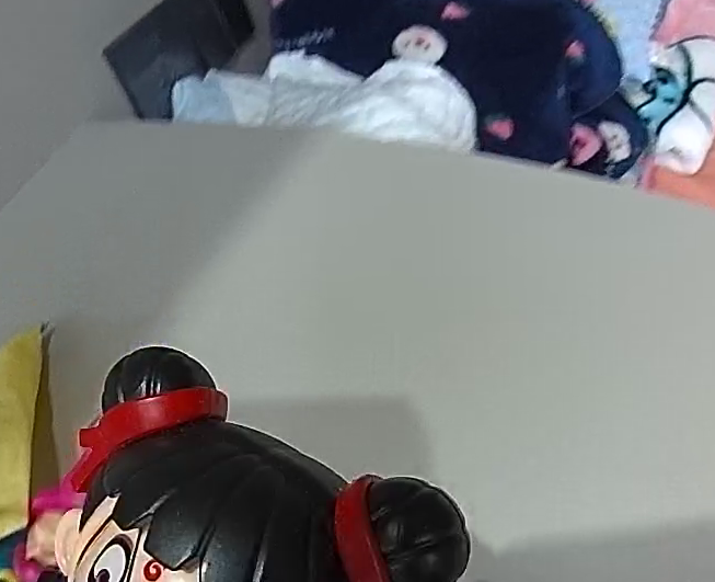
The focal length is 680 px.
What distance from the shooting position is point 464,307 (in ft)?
0.93

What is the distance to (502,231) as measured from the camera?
30.9 cm

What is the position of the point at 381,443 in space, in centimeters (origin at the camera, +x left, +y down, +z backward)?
(-1.0, 5.7, -25.0)

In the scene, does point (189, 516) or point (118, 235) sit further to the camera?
point (118, 235)

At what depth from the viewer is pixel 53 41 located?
44.4 centimetres

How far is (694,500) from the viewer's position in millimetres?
208

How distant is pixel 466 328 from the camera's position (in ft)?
0.91

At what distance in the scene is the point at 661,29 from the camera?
74.2cm

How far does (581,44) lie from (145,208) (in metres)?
0.34

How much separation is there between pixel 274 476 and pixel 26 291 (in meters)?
0.33

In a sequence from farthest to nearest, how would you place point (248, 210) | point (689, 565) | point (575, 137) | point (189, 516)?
point (575, 137)
point (248, 210)
point (689, 565)
point (189, 516)

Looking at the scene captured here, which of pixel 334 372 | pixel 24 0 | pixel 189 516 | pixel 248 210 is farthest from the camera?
pixel 24 0

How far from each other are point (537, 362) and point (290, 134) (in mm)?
215

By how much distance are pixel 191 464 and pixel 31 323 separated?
29.7 centimetres

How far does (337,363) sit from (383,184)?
112 millimetres

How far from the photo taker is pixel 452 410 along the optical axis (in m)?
0.25

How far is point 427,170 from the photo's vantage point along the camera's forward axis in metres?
0.35

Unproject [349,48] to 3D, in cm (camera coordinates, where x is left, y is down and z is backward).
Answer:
(0.0, -20.3, -53.8)

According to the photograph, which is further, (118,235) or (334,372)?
(118,235)

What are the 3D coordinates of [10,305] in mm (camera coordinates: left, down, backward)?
(203, 3, -359)

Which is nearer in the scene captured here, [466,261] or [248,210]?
[466,261]

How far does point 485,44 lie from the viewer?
48.0 centimetres

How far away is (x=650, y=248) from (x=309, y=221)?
0.551ft
